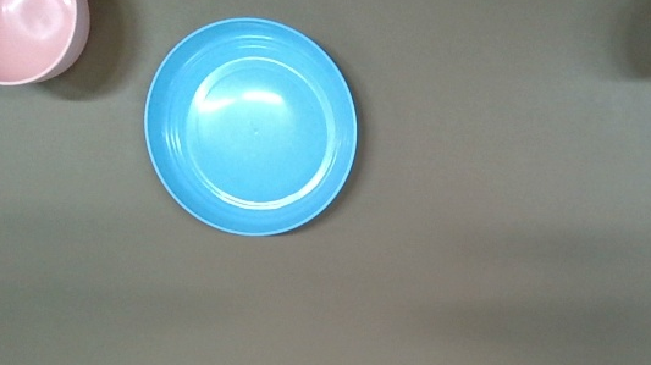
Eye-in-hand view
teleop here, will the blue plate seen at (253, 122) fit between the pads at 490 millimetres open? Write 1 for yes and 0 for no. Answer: 1
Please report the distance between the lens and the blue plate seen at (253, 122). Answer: 455 millimetres
